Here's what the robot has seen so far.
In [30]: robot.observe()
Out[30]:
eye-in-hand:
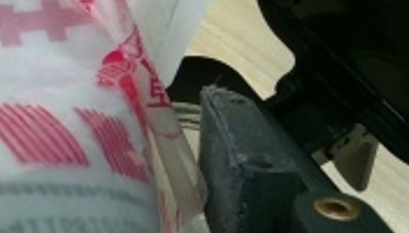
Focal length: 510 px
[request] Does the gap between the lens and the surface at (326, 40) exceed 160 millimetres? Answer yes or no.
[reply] No
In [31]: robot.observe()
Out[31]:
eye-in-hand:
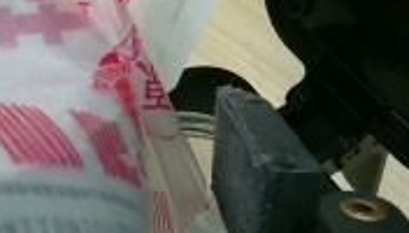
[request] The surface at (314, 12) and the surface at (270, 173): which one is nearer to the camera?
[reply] The surface at (270, 173)
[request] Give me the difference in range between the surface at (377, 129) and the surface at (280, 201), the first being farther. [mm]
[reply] Approx. 48 millimetres
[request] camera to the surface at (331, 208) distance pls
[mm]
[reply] Approx. 73 millimetres
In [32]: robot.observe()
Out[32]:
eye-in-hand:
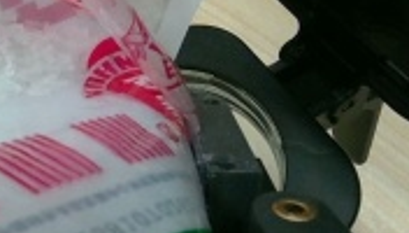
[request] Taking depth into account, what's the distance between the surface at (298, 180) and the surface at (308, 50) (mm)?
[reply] Approx. 36 millimetres
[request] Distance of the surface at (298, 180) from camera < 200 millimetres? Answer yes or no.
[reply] Yes
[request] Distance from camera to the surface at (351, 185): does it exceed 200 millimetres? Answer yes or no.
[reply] No
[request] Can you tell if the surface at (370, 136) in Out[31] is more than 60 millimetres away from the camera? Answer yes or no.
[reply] Yes
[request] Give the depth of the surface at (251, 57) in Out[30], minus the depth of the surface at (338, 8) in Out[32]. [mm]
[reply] 127 millimetres
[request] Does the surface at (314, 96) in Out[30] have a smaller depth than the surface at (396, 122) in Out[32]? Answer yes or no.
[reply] Yes
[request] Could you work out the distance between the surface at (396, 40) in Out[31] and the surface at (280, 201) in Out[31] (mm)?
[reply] Approx. 54 millimetres
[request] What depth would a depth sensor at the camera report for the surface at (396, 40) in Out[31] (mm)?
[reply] Approx. 114 millimetres
